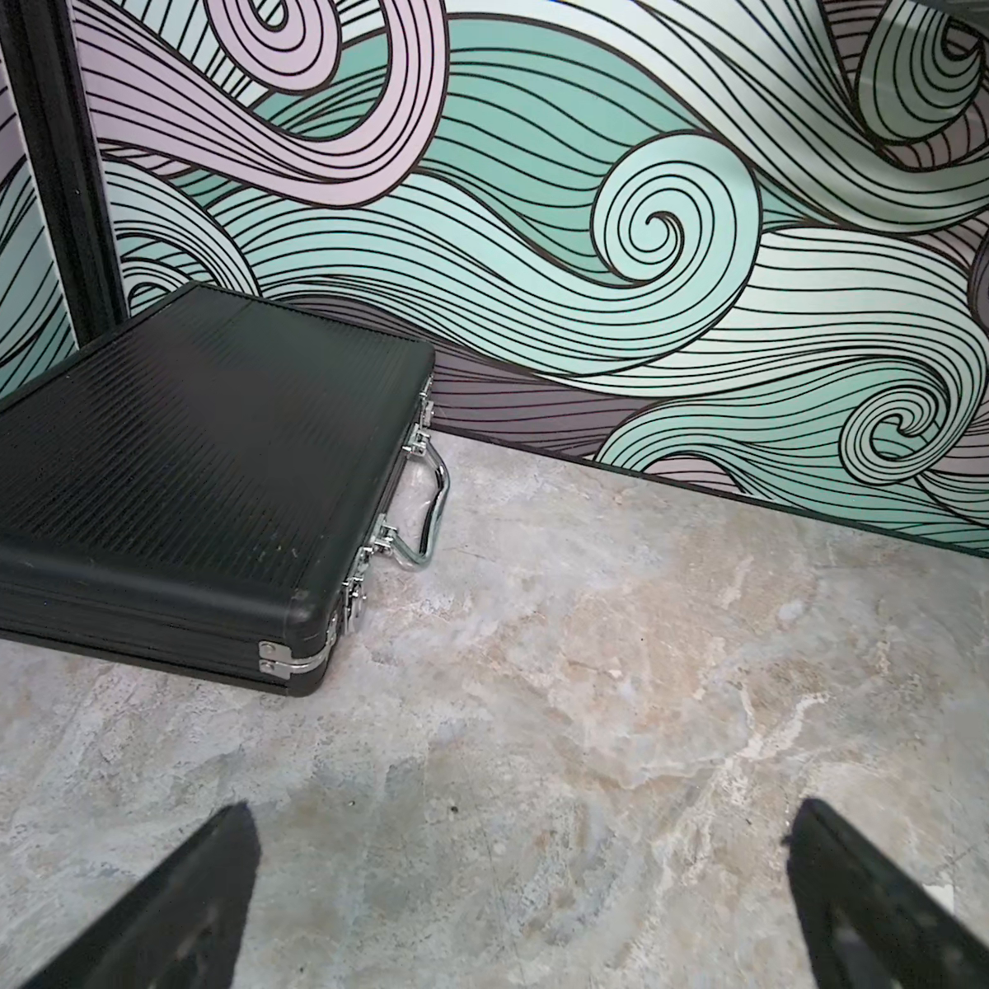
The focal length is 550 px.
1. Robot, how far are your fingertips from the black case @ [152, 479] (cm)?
Roughly 28.3 cm.
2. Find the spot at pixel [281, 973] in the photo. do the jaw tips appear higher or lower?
Higher.
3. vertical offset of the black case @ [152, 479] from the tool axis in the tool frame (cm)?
Down: 3.2 cm.
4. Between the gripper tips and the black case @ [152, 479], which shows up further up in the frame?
The black case @ [152, 479].
